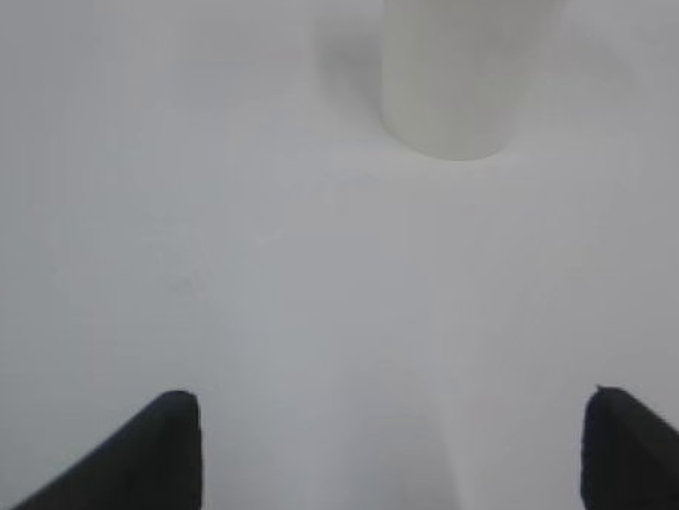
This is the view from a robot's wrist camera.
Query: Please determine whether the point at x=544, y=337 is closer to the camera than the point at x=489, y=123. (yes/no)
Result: Yes.
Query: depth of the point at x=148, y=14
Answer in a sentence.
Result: That's 32.2 centimeters.
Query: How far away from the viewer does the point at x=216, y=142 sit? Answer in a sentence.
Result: I'd estimate 26.9 centimeters.
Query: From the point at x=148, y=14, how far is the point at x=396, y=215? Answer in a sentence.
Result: I'd say 15.4 centimeters.
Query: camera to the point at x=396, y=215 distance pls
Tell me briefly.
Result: About 25.0 centimeters.
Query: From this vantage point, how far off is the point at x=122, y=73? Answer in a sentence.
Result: I'd estimate 29.2 centimeters.
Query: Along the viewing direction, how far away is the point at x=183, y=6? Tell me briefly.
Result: Around 32.9 centimeters.
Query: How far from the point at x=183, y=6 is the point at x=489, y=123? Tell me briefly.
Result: Roughly 15.4 centimeters in a straight line.
